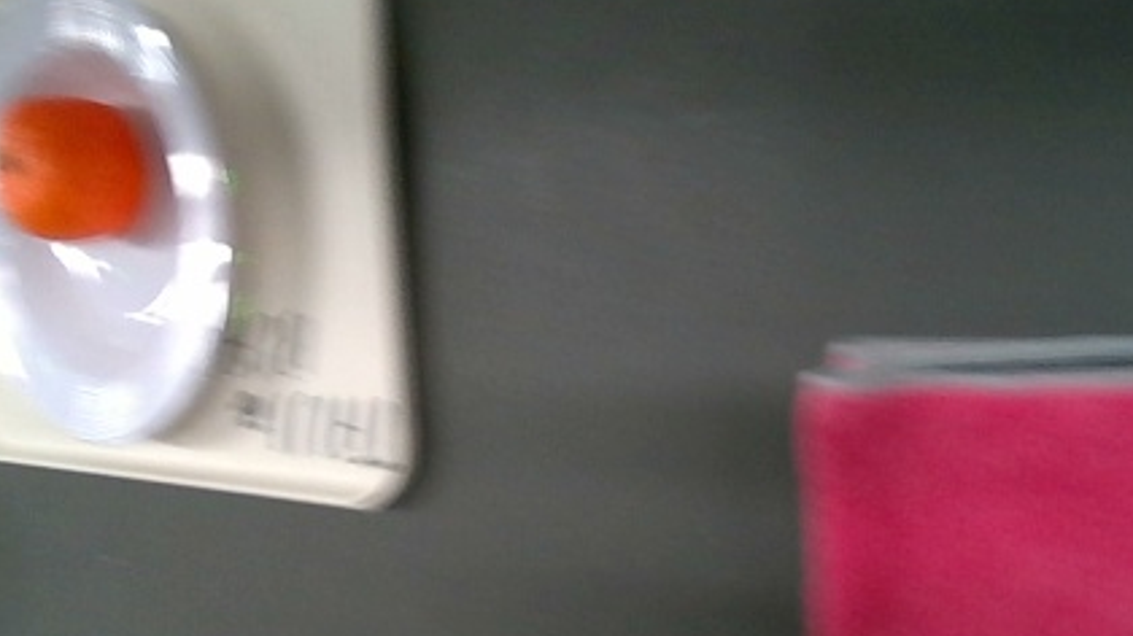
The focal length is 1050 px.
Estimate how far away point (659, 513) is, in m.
0.39
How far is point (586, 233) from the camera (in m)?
0.39
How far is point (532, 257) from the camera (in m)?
0.40
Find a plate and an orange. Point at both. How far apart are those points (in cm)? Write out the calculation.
Plate: at (106, 324), depth ≈ 55.2 cm
Orange: at (63, 157), depth ≈ 47.3 cm
Offset in the image plane ≈ 6.9 cm
Depth offset = 55.2 - 47.3 = 7.9 cm
Straight-line distance = √(offset in the image plane² + depth offset²) = √(6.9² + 7.9²) = 10.5 cm
